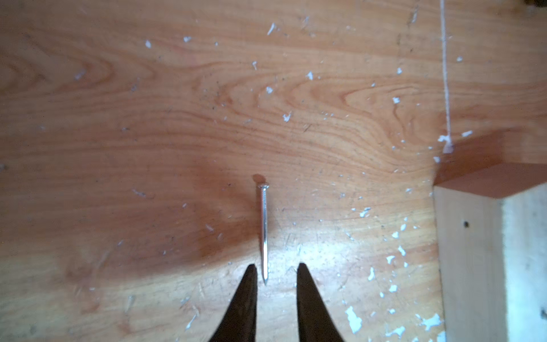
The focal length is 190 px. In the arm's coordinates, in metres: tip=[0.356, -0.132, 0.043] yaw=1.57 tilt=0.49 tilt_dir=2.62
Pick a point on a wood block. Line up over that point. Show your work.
Wood block: at (491, 204)
Spot straight below the gripper: (267, 251)
Error right in the image: about 0.125 m
Error up in the image: about 0.028 m
Image right, in the arm's axes = (cos(yaw), sin(yaw)) = (cos(1.57), sin(1.57)) = (0.001, 1.000)
Image up, in the arm's axes = (-sin(yaw), cos(yaw)) = (-1.000, 0.001)
Move = error right * image right + error up * image up = 0.125 * (0.001, 1.000) + 0.028 * (-1.000, 0.001) = (-0.028, 0.125) m
Target = tip + move = (0.356, -0.132) + (-0.028, 0.125) = (0.328, -0.007) m
Length of the move = sqrt((-0.028)^2 + 0.125^2) = 0.128 m
Lined up already (within 0.02 m)? 0.128 >= 0.02, so no
